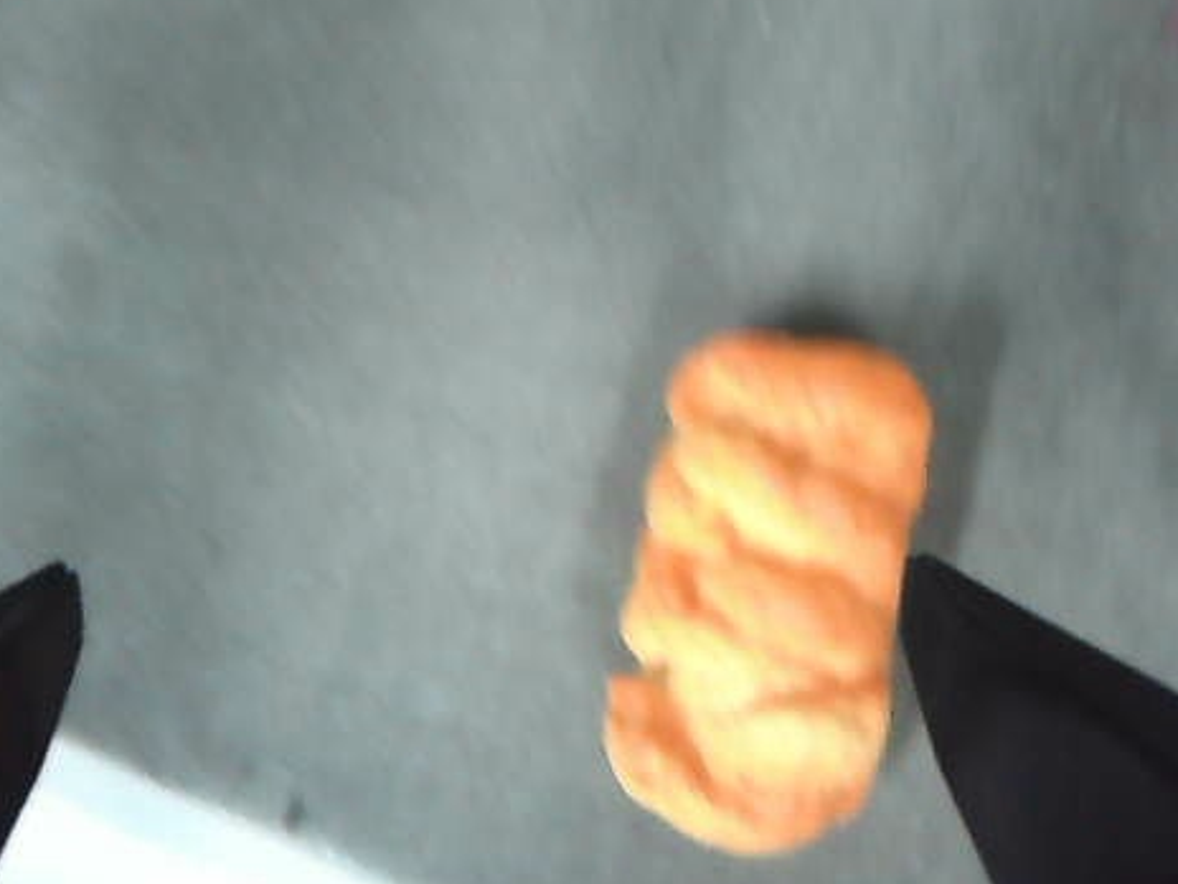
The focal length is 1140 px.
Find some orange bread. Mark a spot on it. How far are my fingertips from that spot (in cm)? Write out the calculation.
Where the fingertips would meet: pixel (499, 596), depth ≈ 12.3 cm
Orange bread: pixel (773, 588), depth ≈ 23.2 cm
Forward = object depth - fingertip depth = 23.2 - 12.3 = 10.9 cm
Right of the fingertips ≈ 5.6 cm
Down from the fingertips ≈ 2.4 cm
Distance = √(forward² + right² + down²) = √(10.9² + 5.6² + 2.4²) = 12.5 cm
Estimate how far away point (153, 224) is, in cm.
35.4
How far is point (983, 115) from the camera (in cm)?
27.0
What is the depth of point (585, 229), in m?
0.303
